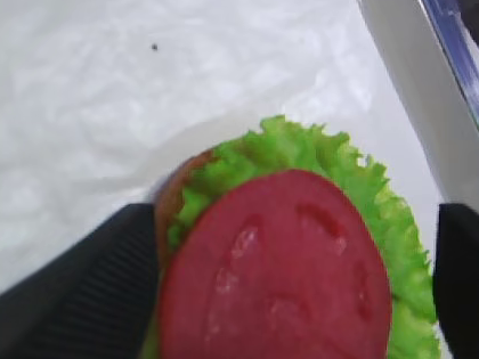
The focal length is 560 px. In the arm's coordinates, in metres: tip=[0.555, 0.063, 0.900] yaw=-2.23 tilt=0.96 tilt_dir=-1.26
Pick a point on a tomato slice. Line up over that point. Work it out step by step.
Tomato slice: at (275, 300)
Going straight down, the gripper lands at: (204, 260)
Error right in the picture ≈ 0.025 m
Error up in the picture ≈ -0.010 m
Picture right, in the arm's axes = (cos(yaw), sin(yaw)) = (cos(-2.23), sin(-2.23)) = (-0.612, -0.790)
Picture up, in the arm's axes = (-sin(yaw), cos(yaw)) = (0.790, -0.612)
Move = error right × picture right + error up × picture up = 0.025 × (-0.612, -0.790) + (-0.010) × (0.790, -0.612) = (-0.023, -0.014) m
New position = tip + move = (0.555, 0.063) + (-0.023, -0.014) = (0.532, 0.049) m
Length of the move = √((-0.023)² + (-0.014)²) = 0.027 m
Lined up already (within 0.02 m)? 0.027 ≥ 0.02, so no
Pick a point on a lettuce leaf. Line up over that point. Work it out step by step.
Lettuce leaf: at (285, 145)
Going straight down, the gripper lands at: (204, 260)
Error right in the picture ≈ 0.031 m
Error up in the picture ≈ 0.039 m
Picture right, in the arm's axes = (cos(yaw), sin(yaw)) = (cos(-2.23), sin(-2.23)) = (-0.612, -0.790)
Picture up, in the arm's axes = (-sin(yaw), cos(yaw)) = (0.790, -0.612)
Move = error right × picture right + error up × picture up = 0.031 × (-0.612, -0.790) + 0.039 × (0.790, -0.612) = (0.012, -0.048) m
New position = tip + move = (0.555, 0.063) + (0.012, -0.048) = (0.567, 0.015) m
Length of the move = √(0.012² + (-0.048)²) = 0.049 m
Lined up already (within 0.02 m)? 0.049 ≥ 0.02, so no
